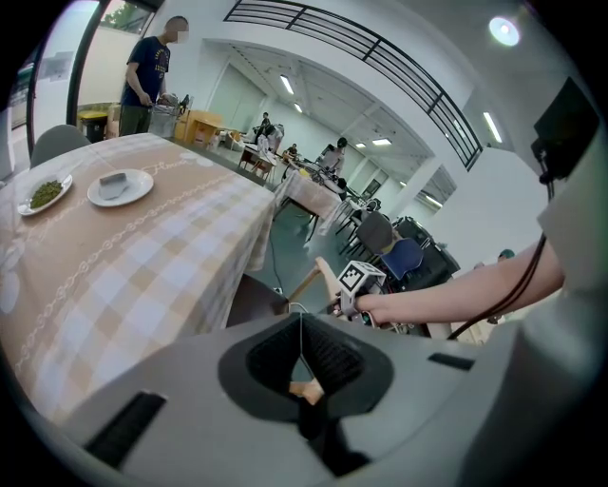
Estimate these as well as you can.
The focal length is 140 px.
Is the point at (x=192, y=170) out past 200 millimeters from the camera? Yes.
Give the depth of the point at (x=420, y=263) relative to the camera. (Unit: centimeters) I'd say 168.5 centimeters.
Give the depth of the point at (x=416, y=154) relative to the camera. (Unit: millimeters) 2734 millimeters, roughly.
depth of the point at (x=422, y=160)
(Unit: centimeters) The depth is 276.3 centimeters.
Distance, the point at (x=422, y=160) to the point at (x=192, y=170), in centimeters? About 471.0 centimeters, straight-line.
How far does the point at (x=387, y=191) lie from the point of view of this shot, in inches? Looks like 180.4 inches.
